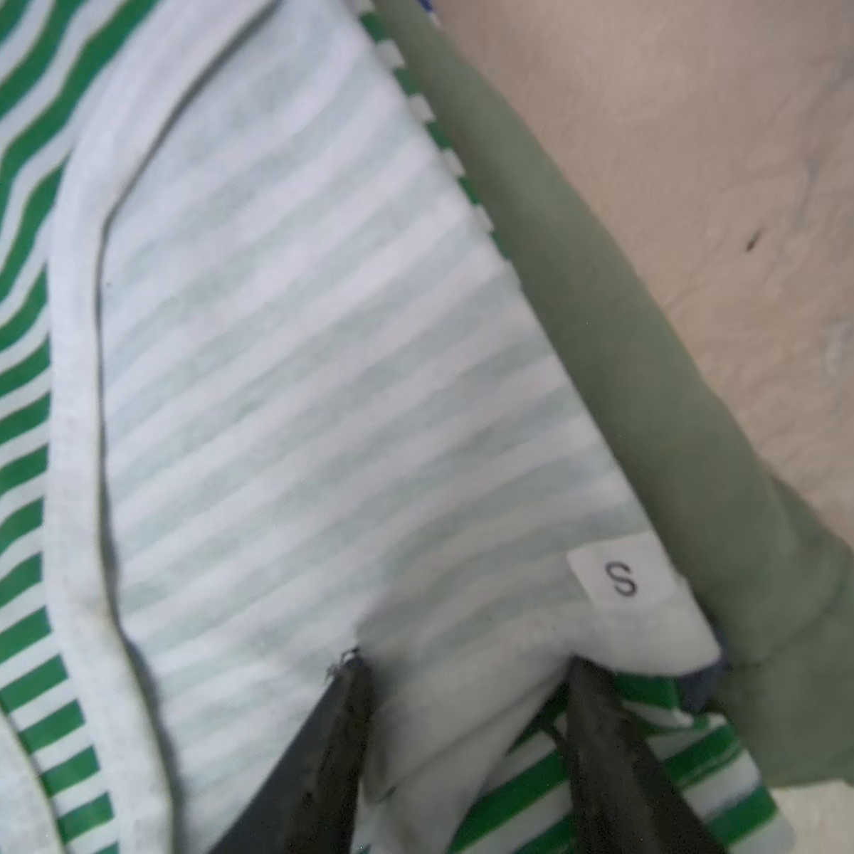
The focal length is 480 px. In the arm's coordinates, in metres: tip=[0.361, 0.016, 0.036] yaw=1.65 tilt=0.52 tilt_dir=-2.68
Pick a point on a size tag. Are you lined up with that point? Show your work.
Size tag: at (621, 581)
Spot straight below the gripper: (473, 696)
Error right in the picture ≈ 0.027 m
Error up in the picture ≈ 0.026 m
Picture right, in the arm's axes = (cos(yaw), sin(yaw)) = (cos(1.65), sin(1.65)) = (-0.079, 0.997)
Picture up, in the arm's axes = (-sin(yaw), cos(yaw)) = (-0.997, -0.079)
Move = error right * picture right + error up * picture up = 0.027 * (-0.079, 0.997) + 0.026 * (-0.997, -0.079) = (-0.028, 0.025) m
New position = tip + move = (0.361, 0.016) + (-0.028, 0.025) = (0.333, 0.041) m
Distance to move = sqrt((-0.028)^2 + 0.025^2) = 0.038 m
Lined up (within 0.02 m)? 0.038 >= 0.02, so no
